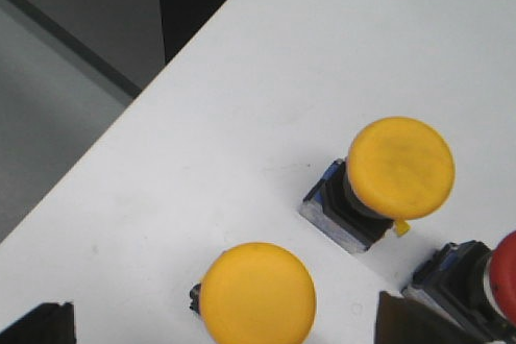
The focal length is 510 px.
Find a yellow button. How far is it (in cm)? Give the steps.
Location: (258, 298)
Edge pixels: (199, 301), (315, 301)
Size in the image = 315 - 199 = 116 px
Real size ≈ 3.8 cm
Distance from the camera = focal length × real size / size in the image = 510 × 3.8 / 116 = 16.7 cm
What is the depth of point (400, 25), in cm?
28.2
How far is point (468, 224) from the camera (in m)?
0.256
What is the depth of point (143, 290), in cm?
23.7
